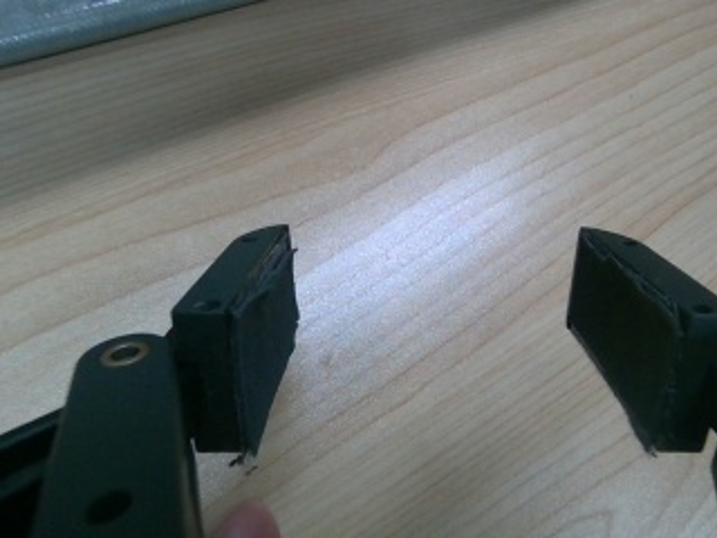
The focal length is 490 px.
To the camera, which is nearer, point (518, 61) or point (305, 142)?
point (305, 142)

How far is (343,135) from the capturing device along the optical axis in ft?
0.53

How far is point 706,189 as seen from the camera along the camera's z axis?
0.17m

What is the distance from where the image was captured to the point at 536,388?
0.14m

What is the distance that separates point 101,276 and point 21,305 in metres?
0.02

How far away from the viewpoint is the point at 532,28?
0.20 meters

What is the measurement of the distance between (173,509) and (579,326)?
3.21 inches

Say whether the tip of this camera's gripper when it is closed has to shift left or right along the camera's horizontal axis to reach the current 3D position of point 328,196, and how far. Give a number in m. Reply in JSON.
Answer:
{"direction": "left", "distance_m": 0.024}

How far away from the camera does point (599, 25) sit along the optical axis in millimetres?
204

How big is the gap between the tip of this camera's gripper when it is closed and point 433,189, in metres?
0.06

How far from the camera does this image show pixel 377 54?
0.18 m

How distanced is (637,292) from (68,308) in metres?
0.13

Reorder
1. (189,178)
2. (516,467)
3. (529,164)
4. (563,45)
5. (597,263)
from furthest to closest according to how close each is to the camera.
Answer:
(563,45) → (529,164) → (189,178) → (516,467) → (597,263)

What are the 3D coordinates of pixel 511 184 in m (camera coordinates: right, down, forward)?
(0.053, -0.029, 0.162)

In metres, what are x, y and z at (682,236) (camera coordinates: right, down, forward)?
(0.117, -0.012, 0.164)

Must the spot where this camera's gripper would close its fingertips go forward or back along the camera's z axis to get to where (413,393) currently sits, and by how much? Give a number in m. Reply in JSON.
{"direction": "forward", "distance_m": 0.024}

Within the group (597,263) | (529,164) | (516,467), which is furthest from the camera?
(529,164)

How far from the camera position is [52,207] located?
5.41 inches

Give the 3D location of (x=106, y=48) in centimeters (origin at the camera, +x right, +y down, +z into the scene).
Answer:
(-7.9, -7.0, 16.1)

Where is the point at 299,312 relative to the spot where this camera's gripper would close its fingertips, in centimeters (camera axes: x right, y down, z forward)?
(-3.0, 1.6, 2.3)

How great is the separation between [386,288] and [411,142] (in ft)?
0.18

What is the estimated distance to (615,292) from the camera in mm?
84

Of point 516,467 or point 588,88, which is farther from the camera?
point 588,88

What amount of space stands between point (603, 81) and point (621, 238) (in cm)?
13.0

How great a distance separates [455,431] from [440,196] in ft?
0.24

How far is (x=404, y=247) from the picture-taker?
14.7cm
